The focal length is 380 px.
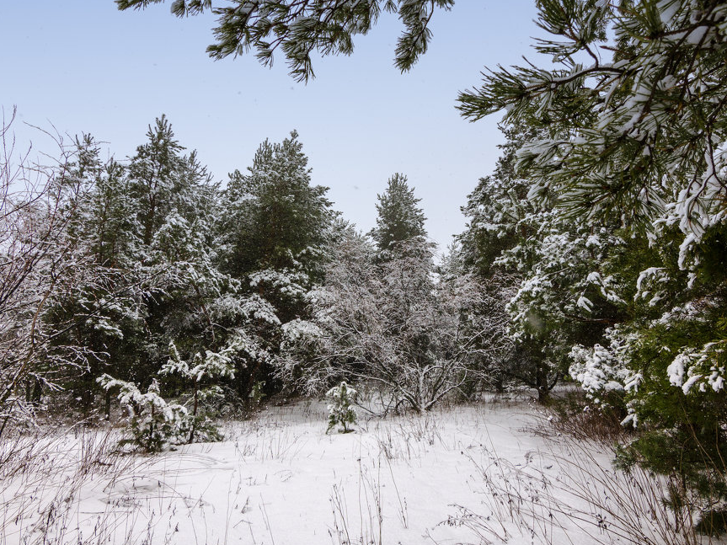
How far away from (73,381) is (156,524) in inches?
327

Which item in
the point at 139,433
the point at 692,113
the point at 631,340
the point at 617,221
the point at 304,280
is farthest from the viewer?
the point at 304,280

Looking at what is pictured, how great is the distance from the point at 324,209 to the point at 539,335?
9345mm

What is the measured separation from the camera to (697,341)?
85.8 inches

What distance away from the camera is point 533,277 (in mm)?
6969

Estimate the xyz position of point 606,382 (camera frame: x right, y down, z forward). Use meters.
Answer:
(3.25, 1.44, 5.09)

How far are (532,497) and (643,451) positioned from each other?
3.85ft

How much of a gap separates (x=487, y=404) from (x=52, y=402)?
36.7ft

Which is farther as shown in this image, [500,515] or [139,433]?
[139,433]

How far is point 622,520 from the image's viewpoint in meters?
2.68

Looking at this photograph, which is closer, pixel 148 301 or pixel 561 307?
pixel 561 307

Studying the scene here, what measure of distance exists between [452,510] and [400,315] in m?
7.00

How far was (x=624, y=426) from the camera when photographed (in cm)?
590

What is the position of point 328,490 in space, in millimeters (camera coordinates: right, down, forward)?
(-356, 2332, 4277)

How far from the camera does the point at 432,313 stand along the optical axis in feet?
34.5

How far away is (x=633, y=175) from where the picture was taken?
122 centimetres

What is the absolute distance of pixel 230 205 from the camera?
13.6 meters

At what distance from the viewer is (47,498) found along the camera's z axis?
3.89m

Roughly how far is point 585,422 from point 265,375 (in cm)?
940

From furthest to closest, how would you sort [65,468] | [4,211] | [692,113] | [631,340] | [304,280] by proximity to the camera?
[304,280]
[65,468]
[631,340]
[4,211]
[692,113]

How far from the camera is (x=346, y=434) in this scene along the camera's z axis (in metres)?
7.38

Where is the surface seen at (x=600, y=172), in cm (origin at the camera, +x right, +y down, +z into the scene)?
(79, -34, 123)
